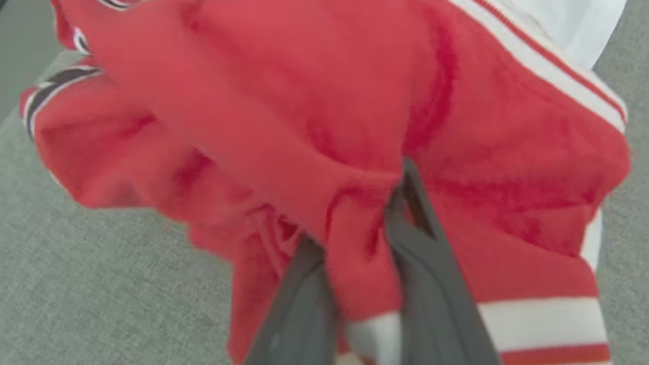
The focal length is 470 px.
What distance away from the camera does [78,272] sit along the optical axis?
0.192 metres

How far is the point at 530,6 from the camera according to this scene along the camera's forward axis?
18.7cm

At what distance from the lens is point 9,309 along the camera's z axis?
194 mm

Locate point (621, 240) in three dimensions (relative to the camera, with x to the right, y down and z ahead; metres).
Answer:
(0.115, 0.023, 0.173)

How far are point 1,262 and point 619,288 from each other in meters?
0.241

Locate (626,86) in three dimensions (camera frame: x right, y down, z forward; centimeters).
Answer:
(13.1, -4.1, 18.6)

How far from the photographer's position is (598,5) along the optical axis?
184 mm

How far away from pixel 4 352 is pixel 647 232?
25.1 centimetres

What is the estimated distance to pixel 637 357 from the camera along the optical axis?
164 mm

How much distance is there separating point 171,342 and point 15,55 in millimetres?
567

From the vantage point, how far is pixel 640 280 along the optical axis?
0.169 m

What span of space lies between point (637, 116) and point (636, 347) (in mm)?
92

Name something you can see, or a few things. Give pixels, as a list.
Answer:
- garment (350, 79)

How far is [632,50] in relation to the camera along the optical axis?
0.190 metres

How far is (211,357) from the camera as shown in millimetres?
180
